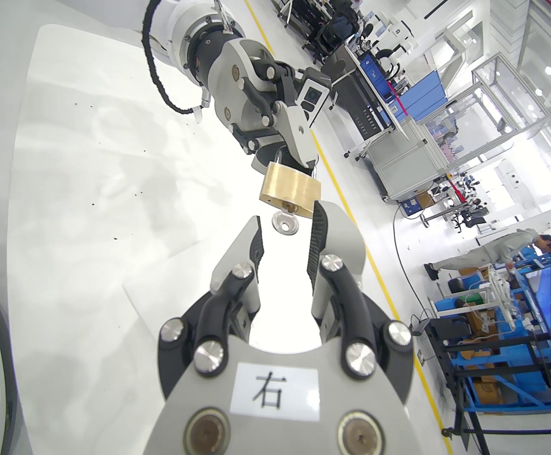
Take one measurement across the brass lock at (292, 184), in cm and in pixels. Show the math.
True span ≈ 3.2 cm
Opposite edges: (283, 210), (298, 170)
Span in pixels = √((298 − 283)² + (210 − 170)²) = 43 px
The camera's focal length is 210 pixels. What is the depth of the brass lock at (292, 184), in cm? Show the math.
Distance = focal length × true span ÷ span in pixels = 210 × 3.2 ÷ 43 = 15.6 cm
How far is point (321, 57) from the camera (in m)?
4.158
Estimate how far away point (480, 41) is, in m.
5.206
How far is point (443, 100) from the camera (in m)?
5.805
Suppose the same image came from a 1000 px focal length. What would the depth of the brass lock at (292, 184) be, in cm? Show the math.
Distance = focal length × true span ÷ span in pixels = 1000 × 3.2 ÷ 43 = 74.4 cm
